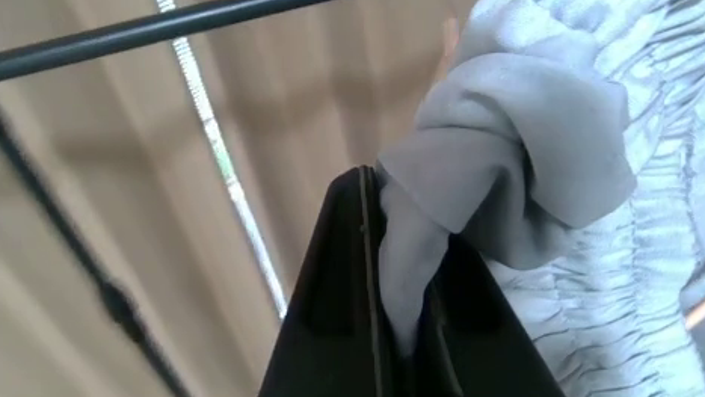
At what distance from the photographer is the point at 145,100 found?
2.170 ft

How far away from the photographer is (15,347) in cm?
88.6

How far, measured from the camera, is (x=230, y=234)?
32.90 inches

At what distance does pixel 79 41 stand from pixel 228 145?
0.40 metres

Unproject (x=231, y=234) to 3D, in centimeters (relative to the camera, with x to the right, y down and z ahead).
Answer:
(-20.4, 6.1, 83.6)

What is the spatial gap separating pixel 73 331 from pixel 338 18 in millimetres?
729

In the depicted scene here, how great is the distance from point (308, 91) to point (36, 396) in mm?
847

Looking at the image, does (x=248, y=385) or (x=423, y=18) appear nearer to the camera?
(x=423, y=18)

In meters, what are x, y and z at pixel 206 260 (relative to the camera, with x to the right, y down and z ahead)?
(-0.255, 0.108, 0.855)

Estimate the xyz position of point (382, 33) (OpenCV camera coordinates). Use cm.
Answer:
(4.2, -22.6, 68.1)

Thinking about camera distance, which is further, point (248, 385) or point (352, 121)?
point (248, 385)

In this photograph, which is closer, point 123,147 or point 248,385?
point 123,147

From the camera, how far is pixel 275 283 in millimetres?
941

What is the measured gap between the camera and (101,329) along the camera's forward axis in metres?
0.90

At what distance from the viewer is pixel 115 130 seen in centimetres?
67.6

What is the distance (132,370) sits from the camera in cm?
98.5

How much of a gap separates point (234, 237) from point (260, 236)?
44mm

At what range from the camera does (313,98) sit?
0.72 metres

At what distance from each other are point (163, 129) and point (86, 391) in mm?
653

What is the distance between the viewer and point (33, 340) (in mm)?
884

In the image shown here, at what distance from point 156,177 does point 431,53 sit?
0.45 m
